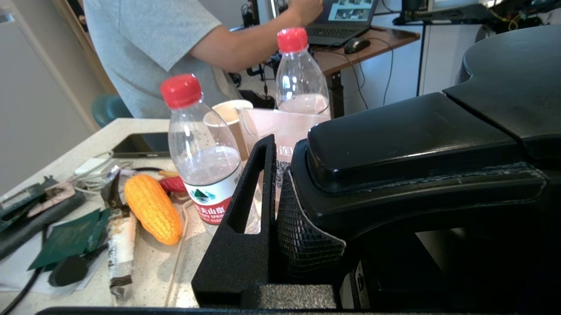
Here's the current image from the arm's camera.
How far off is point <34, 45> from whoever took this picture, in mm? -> Estimated at 1461 mm.
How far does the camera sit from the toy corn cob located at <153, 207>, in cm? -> The toy corn cob located at <153, 207> sits about 37 cm away.
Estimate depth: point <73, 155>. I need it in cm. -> I'd say 63 cm.
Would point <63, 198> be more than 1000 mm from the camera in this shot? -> Nope.
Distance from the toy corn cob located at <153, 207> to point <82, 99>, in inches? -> Around 69 in, point to point.
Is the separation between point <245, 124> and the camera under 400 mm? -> Yep.
